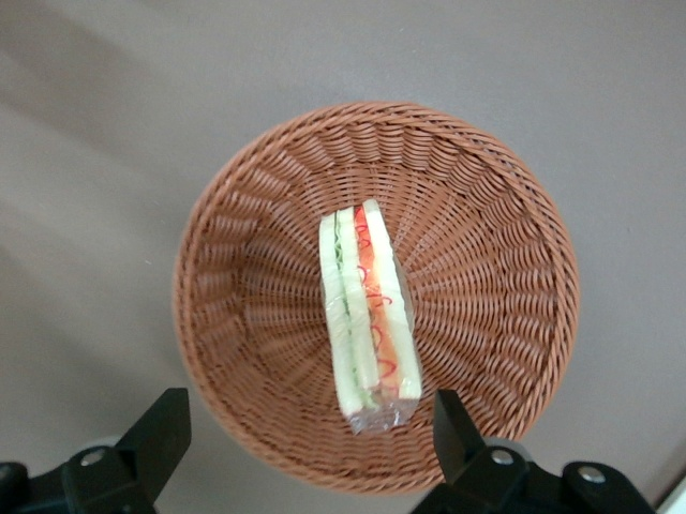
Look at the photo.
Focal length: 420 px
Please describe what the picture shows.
A sandwich in clear wrapping lies in a round, brown woven basket on a grey surface, with two black gripper fingers visible at the lower edge.
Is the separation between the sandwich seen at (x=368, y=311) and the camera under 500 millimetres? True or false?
True
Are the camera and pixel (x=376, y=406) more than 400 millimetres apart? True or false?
False
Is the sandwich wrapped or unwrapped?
Wrapped in clear plastic
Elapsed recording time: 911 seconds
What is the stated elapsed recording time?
The stated elapsed recording time is 911 seconds.
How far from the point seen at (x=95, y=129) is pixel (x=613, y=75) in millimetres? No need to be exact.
418
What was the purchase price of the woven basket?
The photo cannot show this
